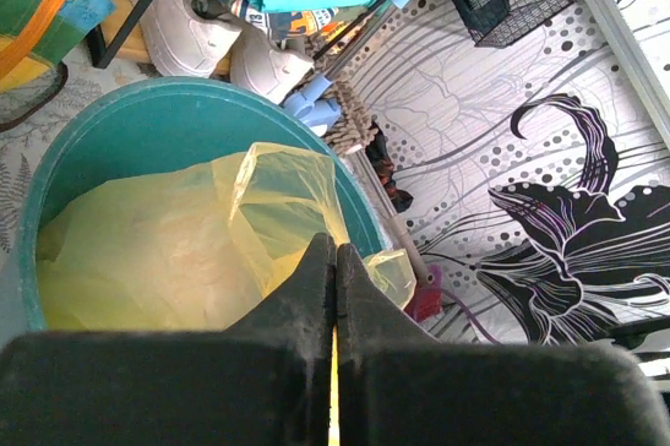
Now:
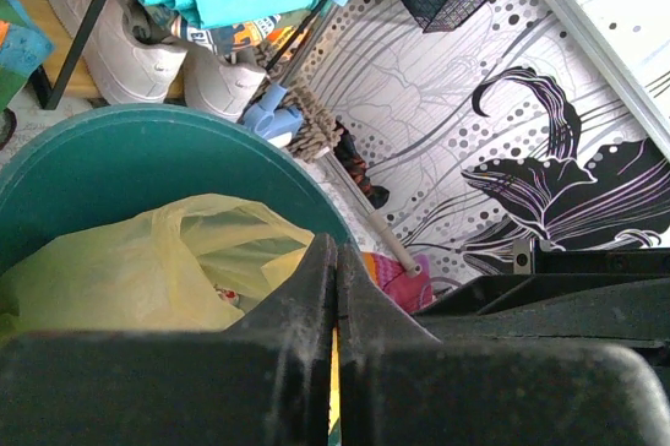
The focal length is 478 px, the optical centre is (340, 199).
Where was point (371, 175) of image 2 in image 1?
[398, 179]
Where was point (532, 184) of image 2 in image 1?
[558, 213]
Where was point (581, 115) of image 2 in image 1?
[619, 152]
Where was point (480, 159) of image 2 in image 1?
[510, 180]
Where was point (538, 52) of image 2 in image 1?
[586, 82]
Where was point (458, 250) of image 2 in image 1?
[473, 266]
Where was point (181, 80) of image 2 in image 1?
[230, 57]
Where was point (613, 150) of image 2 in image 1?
[646, 191]
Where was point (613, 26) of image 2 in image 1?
[667, 67]
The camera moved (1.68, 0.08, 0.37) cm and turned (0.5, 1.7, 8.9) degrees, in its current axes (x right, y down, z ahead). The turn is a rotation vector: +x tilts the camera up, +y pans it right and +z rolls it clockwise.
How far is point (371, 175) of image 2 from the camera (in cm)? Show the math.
In image 1: (398, 179)
Lens distortion: small
Without the rotation = (398, 179) rotated by (-0.5, -1.7, -8.9) degrees = (380, 176)
Disparity in x = 380 - 371 = 9 px, too small to triangulate
Estimated depth ≈ 96.3 cm
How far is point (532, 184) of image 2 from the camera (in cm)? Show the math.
In image 1: (558, 213)
Lens distortion: small
Without the rotation = (558, 213) rotated by (-0.5, -1.7, -8.9) degrees = (541, 185)
Disparity in x = 541 - 532 = 9 px, too small to triangulate
Estimated depth ≈ 79.5 cm
